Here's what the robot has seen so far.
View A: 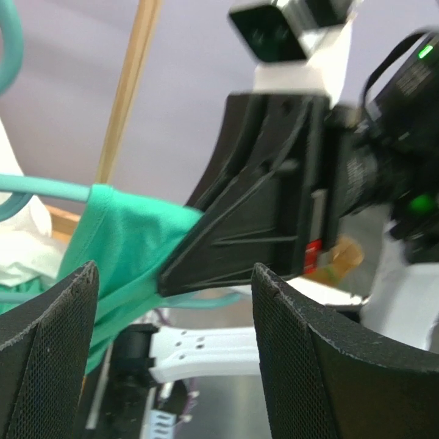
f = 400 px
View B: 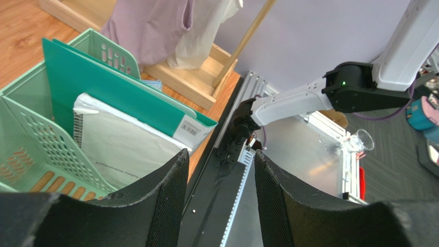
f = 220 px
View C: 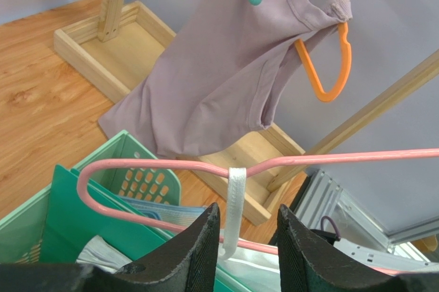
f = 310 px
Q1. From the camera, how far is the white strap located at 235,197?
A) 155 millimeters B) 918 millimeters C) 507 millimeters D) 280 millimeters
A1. A)

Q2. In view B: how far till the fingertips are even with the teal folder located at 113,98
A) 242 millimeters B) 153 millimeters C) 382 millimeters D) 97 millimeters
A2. B)

